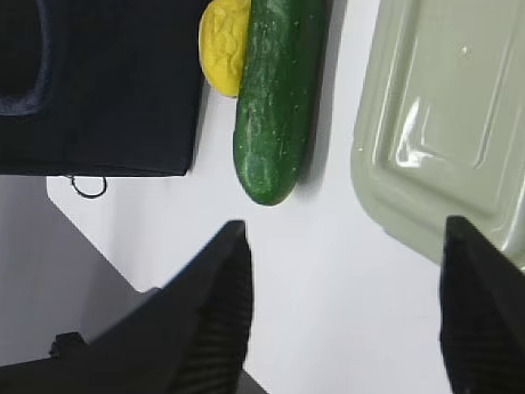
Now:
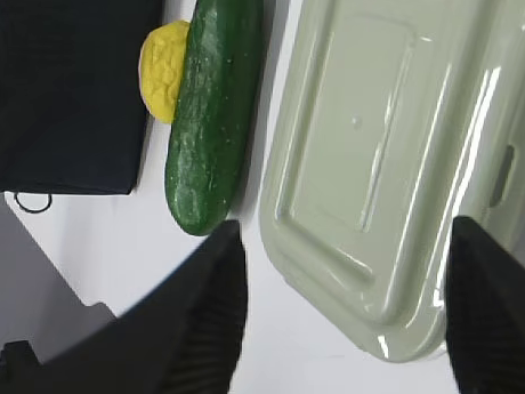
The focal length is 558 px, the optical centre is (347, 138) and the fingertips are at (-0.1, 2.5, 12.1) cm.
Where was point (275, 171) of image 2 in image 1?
[370, 119]
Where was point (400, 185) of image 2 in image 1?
[523, 112]
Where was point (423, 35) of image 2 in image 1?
out of view
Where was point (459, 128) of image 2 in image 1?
out of view
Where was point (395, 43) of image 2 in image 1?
out of view
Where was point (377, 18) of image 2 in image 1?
out of view
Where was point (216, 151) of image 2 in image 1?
[285, 116]
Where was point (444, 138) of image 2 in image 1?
out of view
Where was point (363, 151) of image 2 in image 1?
[478, 81]
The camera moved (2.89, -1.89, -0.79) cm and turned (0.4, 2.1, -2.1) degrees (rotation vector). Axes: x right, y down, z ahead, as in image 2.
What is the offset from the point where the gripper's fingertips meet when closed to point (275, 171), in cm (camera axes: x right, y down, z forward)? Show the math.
Same point in image 1: (370, 119)
Lens distortion: small
With the camera's turn undone = (370, 119) rotated by (-0.4, -2.1, 2.1) degrees = (350, 123)
Shift in x = 350 − 275 = 75 px
Pixels from centre = 350 − 347 = 3 px
Depth = (focal length × move right − pixels from centre × move ahead) ÷ shift = (558 × 2.89 − 3 × (-0.79)) ÷ 75 = (1612.62 − (-2.37)) ÷ 75 = 1614.99 ÷ 75 = 21.5 cm
Right of the camera = (x − centre x) × depth ÷ focal length = (275 − 347) × 21.5 ÷ 558 = -2.8 cm
Down from the camera = (y − centre y) × depth ÷ focal length = (171 − 138) × 21.5 ÷ 558 = 1.3 cm
From the fingertips = (right, down, depth) − fingertips = (-2.8, 1.3, 21.5) − (-0.1, 2.5, 12.1) = (-2.7, -1.2, 9.4) cm
Between the fingers? no
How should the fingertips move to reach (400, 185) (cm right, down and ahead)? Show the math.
Same point in image 1: (523, 112)
Lens distortion: small
With the camera's turn undone = (523, 112) rotated by (-0.4, -2.1, 2.1) degrees = (501, 122)
Shift in x = 501 − 400 = 101 px
Pixels from centre = 501 − 347 = 154 px
Depth = (focal length × move right − pixels from centre × move ahead) ÷ shift = (558 × 2.89 − 154 × (-0.79)) ÷ 101 = (1612.62 − (-121.66)) ÷ 101 = 1734.28 ÷ 101 = 17.2 cm
Right of the camera = (x − centre x) × depth ÷ focal length = (400 − 347) × 17.2 ÷ 558 = 1.6 cm
Down from the camera = (y − centre y) × depth ÷ focal length = (185 − 138) × 17.2 ÷ 558 = 1.4 cm
From the fingertips = (right, down, depth) − fingertips = (1.6, 1.4, 17.2) − (-0.1, 2.5, 12.1) = (1.7, -1.1, 5.1) cm
Between the fingers? no
